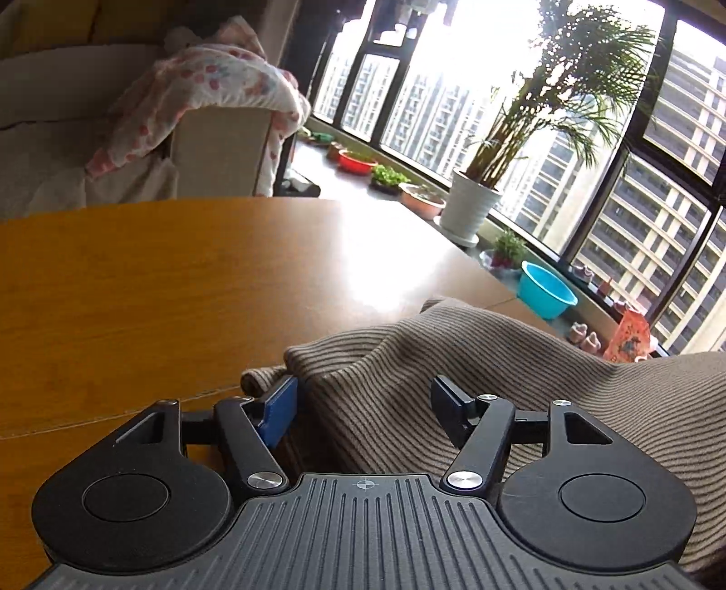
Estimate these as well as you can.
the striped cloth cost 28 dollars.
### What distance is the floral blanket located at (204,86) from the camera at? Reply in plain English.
About 0.52 m from the camera.

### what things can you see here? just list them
table, striped cloth, sofa, blanket, potted plants, basin, windows, gripper

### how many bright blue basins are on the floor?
there is one bright blue basin.

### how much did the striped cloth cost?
28 dollars

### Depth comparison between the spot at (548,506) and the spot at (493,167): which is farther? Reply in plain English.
That would be the spot at (493,167).

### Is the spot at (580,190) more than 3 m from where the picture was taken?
No.

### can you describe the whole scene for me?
a gripper is facing a wooden table with a striped cloth crumpled on it. behind it there's a sofa with a patterned blanket draped over it, and plants are lined up by big windows. tall apartment buildings are visible outside.

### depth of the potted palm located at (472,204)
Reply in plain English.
1.84 m.

